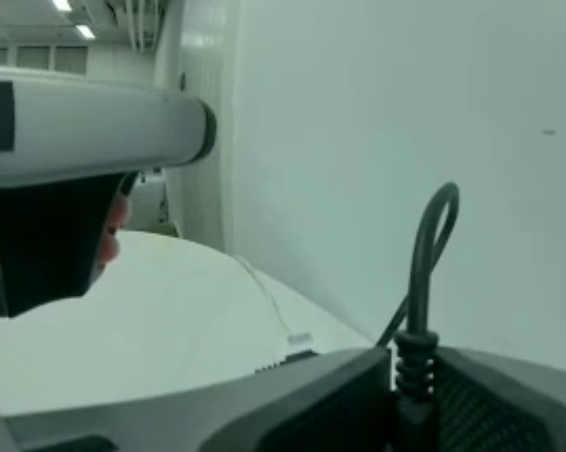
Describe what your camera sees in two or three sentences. A white surface with a curved edge sits beside a large, plain pale wall in an indoor room with ceiling lights. On the left, a hand grips a device with a light grey cylindrical body and a black lower part. Along the bottom is grey and black equipment with a looped black cable rising from it, and a thin pale cable lies on the white surface.
Find the distance between the surface at (552,66) and the black plug @ (409,394). No need to be exact. About 7 in.
Give me the depth of the surface at (144,17). No need to be exact. About 104 in.
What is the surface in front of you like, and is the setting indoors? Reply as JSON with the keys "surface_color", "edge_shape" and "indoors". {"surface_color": "white", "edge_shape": "curved", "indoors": true}
Depth to the black plug @ (409,394), please. No need to be exact. About 4 in.
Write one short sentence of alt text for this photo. A hand holds a grey and black device over a white surface, with a looped black cable in the foreground.
I'm wondering how far the surface at (409,375) is from the surface at (316,247). No need to be exact. About 11 in.
